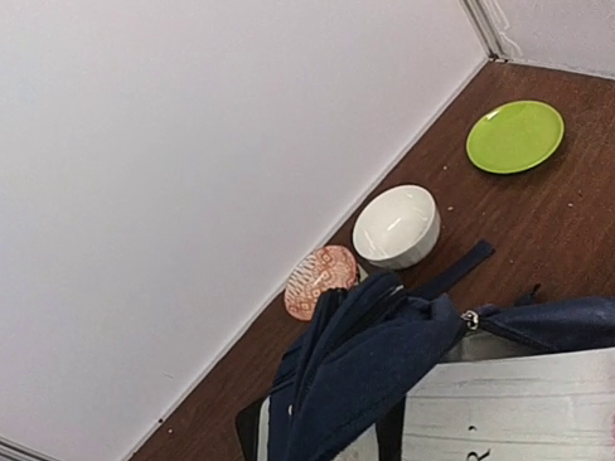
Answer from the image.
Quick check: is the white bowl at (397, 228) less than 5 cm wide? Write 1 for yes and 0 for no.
0
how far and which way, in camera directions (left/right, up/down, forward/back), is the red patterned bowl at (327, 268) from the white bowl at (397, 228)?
left by 8.8 cm, then down by 5.3 cm, then forward by 6.9 cm
